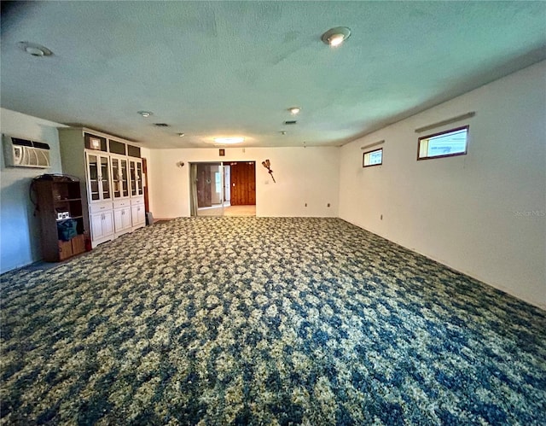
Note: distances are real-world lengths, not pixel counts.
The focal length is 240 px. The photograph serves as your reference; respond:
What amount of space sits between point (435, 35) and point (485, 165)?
1.92m

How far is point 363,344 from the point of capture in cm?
191

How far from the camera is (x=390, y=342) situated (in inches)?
76.1

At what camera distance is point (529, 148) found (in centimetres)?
252

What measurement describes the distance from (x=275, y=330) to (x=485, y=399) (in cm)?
139

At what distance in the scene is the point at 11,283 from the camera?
3088 millimetres

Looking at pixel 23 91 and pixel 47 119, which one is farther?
pixel 47 119

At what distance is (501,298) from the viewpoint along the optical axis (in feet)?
8.55

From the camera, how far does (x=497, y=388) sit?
4.91 ft

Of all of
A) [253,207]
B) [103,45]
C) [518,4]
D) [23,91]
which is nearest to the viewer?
[518,4]

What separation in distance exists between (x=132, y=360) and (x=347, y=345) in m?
1.60

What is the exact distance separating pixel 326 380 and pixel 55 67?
3.55 m

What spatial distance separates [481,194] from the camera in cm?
305

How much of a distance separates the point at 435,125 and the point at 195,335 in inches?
170

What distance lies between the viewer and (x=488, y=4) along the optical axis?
159 centimetres

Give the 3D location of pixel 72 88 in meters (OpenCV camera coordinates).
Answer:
(-2.36, -1.46, 2.85)

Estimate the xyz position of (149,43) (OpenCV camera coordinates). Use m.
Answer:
(-0.99, -1.36, 1.95)

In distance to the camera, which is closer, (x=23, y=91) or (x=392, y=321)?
(x=392, y=321)

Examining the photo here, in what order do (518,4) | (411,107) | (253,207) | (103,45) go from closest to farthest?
(518,4), (103,45), (411,107), (253,207)

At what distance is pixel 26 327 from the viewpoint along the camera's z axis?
2139 millimetres

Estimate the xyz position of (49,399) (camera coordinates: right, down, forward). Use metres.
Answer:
(-1.32, 1.10, 1.43)

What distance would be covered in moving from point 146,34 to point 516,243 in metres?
4.05

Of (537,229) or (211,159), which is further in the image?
(211,159)
